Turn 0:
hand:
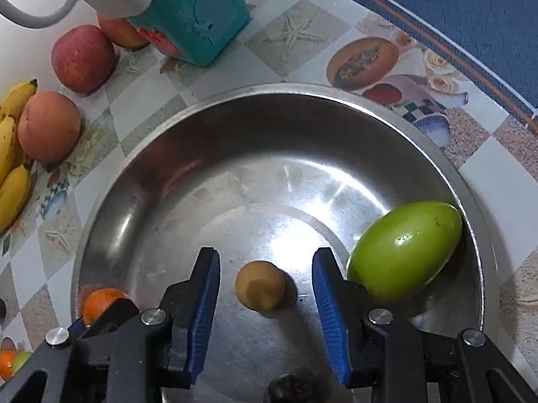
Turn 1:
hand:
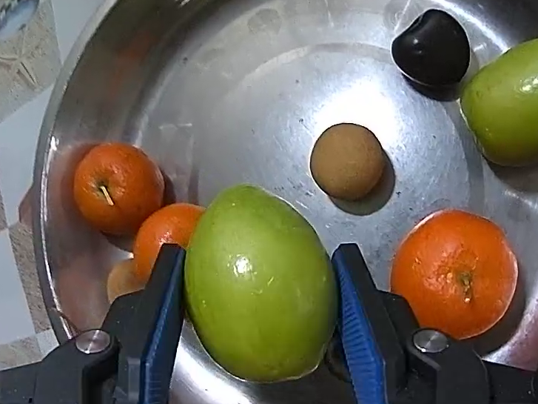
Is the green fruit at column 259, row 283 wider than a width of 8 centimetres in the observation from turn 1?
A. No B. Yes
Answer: A
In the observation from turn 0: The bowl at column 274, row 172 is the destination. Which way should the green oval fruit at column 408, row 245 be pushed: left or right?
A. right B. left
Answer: B
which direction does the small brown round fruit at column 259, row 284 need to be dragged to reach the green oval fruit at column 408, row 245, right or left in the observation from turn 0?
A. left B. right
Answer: B
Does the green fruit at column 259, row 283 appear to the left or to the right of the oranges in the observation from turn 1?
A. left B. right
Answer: A
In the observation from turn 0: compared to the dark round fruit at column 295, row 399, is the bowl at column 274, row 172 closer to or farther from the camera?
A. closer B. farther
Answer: B
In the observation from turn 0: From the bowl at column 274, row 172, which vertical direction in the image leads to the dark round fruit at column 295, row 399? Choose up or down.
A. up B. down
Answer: B
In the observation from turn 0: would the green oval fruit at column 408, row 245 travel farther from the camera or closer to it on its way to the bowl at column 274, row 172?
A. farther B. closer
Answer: A
